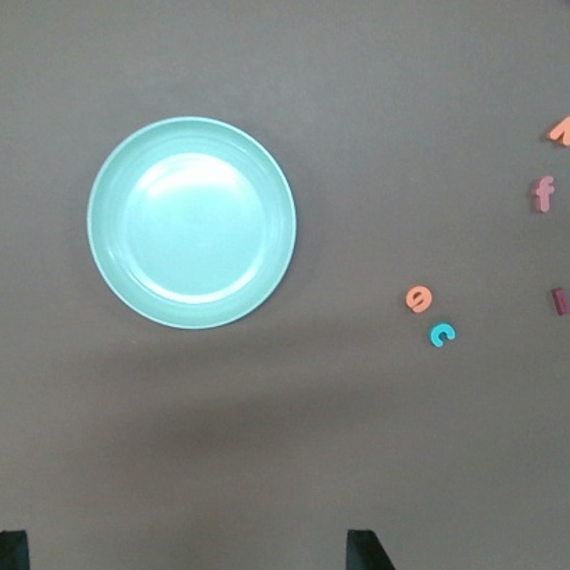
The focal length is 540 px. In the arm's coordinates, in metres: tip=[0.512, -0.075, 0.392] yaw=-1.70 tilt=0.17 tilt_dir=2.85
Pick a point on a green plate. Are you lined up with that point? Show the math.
Green plate: at (193, 223)
Spot straight below the gripper: (223, 302)
Offset right in the picture ≈ -0.028 m
Offset up in the picture ≈ 0.076 m
Picture right, in the arm's axes = (cos(yaw), sin(yaw)) = (cos(-1.70), sin(-1.70)) = (-0.129, -0.992)
Picture up, in the arm's axes = (-sin(yaw), cos(yaw)) = (0.992, -0.129)
Move = offset right · picture right + offset up · picture up = -0.028 · (-0.129, -0.992) + 0.076 · (0.992, -0.129) = (0.079, 0.018) m
Target = tip + move = (0.512, -0.075) + (0.079, 0.018) = (0.591, -0.057) m
Length of the move = √(0.079² + 0.018²) = 0.081 m
Lined up (within 0.02 m)? 0.081 ≥ 0.02, so no
